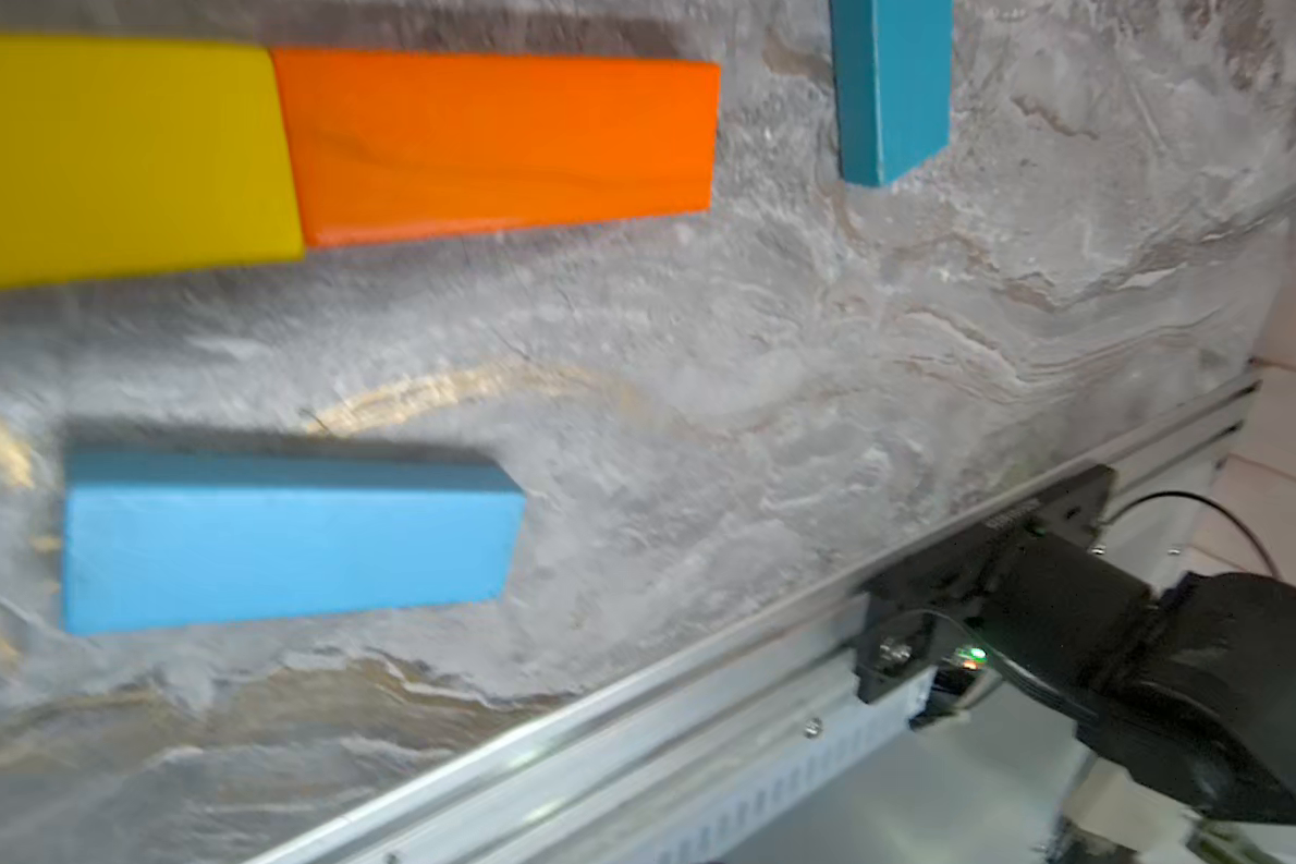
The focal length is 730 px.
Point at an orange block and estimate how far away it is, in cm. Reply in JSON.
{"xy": [435, 144], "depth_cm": 13.0}
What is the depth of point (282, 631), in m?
0.169
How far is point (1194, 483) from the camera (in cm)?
53.1
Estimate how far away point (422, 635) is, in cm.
19.2
